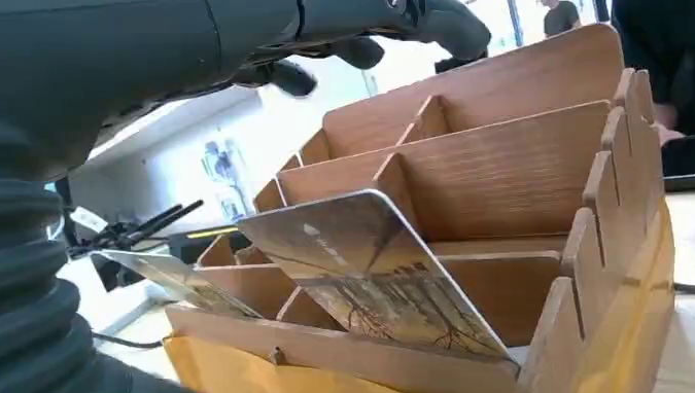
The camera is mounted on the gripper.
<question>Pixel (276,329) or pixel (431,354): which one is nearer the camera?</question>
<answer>pixel (431,354)</answer>
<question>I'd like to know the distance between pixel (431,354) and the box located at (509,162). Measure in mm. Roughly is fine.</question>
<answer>106</answer>
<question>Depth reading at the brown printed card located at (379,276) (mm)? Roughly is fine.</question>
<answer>93</answer>
